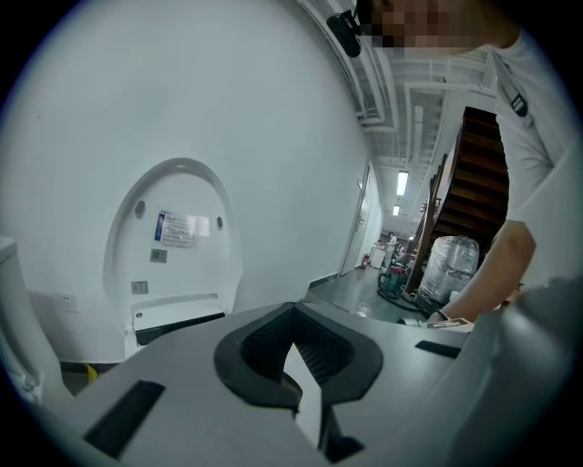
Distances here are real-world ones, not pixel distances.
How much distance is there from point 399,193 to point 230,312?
14.557 ft

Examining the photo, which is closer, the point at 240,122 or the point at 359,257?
the point at 240,122

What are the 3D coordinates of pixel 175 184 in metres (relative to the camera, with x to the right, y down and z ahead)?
(-0.377, -0.160, 0.348)

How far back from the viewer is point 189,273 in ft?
1.299

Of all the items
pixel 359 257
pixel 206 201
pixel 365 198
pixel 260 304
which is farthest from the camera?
pixel 359 257

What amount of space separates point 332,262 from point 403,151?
7.972 ft

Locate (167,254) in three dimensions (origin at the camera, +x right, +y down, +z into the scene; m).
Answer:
(-0.390, 0.061, 0.337)

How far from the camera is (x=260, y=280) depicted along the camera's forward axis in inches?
33.35

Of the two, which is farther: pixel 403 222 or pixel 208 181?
pixel 403 222

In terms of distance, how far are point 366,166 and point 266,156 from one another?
7.013ft

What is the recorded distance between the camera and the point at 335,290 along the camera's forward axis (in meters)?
1.640

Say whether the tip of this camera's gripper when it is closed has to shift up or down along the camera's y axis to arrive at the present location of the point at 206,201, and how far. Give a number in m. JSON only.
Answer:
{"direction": "up", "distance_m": 0.174}

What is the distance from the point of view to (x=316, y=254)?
135.9 centimetres

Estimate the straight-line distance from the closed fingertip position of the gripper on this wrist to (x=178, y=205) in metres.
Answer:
0.476

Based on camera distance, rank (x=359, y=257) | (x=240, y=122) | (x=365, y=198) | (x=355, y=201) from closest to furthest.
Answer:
(x=240, y=122)
(x=355, y=201)
(x=365, y=198)
(x=359, y=257)

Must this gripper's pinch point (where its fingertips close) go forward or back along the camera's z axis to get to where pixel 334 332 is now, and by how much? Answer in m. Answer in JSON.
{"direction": "back", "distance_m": 0.046}

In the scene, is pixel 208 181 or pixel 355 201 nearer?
pixel 208 181

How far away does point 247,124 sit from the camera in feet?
1.714

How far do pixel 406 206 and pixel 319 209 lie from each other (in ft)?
15.793

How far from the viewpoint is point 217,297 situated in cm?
48.4

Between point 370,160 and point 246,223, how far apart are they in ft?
8.316

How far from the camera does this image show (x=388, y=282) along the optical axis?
2.007 meters

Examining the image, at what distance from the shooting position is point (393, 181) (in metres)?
3.072

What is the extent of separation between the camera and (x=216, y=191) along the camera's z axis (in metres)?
0.472

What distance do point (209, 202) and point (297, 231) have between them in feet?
2.168

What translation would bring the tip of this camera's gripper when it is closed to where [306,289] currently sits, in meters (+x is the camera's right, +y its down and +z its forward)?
(0.138, 0.535, 1.291)

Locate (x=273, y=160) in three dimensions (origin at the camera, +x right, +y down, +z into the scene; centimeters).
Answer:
(-10.4, -40.2, 69.6)
